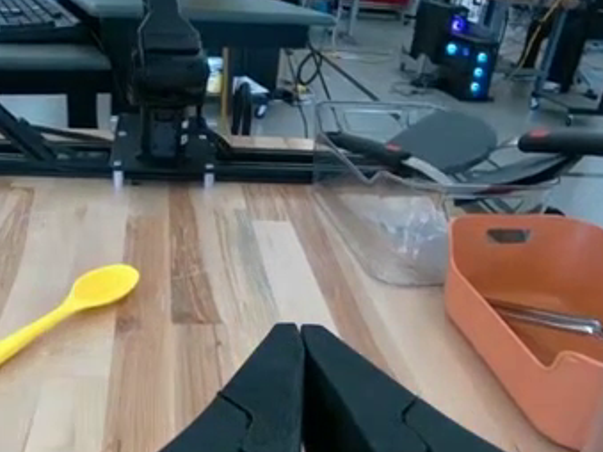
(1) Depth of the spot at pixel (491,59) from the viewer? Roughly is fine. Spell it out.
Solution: one hundred ninety-four inches
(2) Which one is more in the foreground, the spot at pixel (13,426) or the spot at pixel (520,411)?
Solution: the spot at pixel (13,426)
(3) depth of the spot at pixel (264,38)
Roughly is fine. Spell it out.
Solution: forty-two inches
